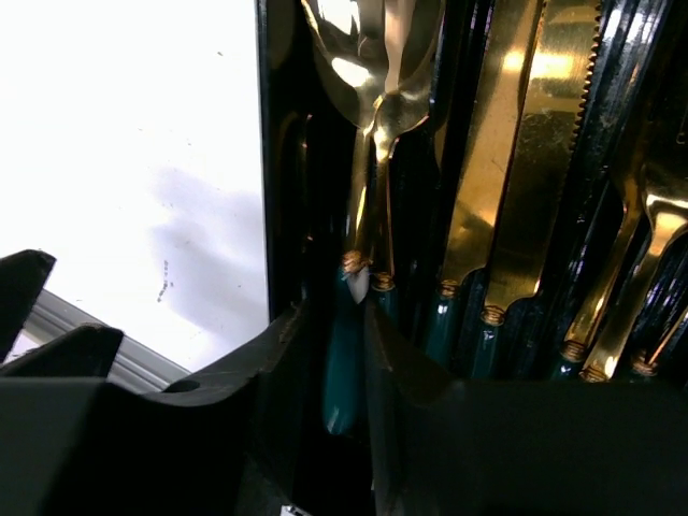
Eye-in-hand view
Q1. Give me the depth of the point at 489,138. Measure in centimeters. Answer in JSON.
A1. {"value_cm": 12.7}

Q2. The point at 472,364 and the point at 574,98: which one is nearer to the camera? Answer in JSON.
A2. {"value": "point at 574,98"}

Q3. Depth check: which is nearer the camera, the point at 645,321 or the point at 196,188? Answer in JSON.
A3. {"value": "point at 645,321"}

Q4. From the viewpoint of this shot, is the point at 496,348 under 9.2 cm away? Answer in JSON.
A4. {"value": false}

